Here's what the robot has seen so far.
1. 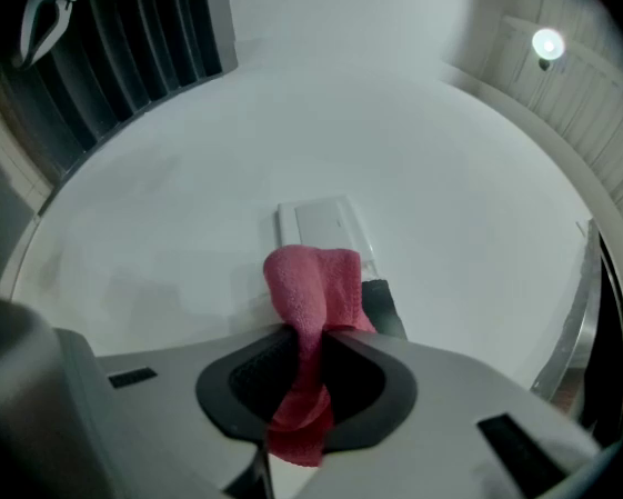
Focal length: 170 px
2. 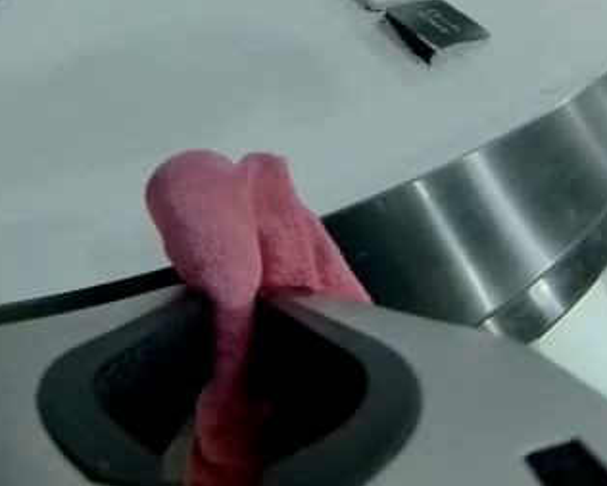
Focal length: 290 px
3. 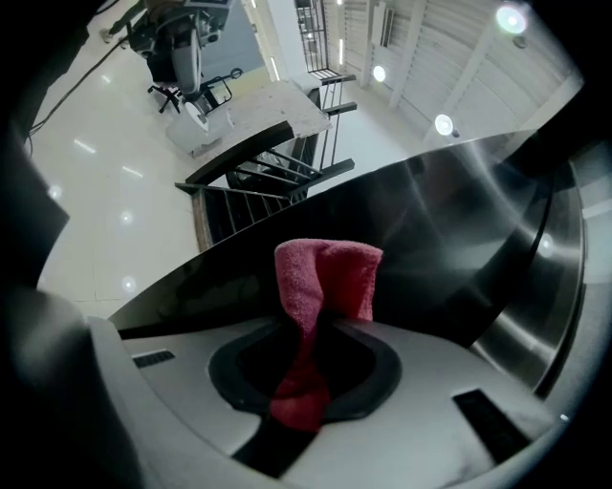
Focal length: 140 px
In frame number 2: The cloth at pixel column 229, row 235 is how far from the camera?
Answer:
It's roughly 10 cm from the lens.
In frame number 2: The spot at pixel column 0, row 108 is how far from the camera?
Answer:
The spot at pixel column 0, row 108 sits about 22 cm away.
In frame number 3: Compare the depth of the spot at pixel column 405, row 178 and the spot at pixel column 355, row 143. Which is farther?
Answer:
The spot at pixel column 355, row 143, by depth.
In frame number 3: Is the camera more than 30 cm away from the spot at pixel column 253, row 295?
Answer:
no
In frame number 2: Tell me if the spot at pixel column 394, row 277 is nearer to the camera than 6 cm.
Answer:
no
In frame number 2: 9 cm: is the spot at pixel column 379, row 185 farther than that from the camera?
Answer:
yes
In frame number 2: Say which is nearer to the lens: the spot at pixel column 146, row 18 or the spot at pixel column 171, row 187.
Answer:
Looks like the spot at pixel column 171, row 187.
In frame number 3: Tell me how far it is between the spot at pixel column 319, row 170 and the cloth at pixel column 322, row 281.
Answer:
It comes to 249 cm.
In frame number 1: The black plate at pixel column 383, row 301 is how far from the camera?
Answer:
It's roughly 11 cm from the lens.
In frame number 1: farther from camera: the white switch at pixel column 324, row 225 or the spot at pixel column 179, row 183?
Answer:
It would be the spot at pixel column 179, row 183.
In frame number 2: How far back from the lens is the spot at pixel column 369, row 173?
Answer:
It's 20 cm away.
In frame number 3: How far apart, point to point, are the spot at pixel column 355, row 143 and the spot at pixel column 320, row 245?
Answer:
I get 419 cm.
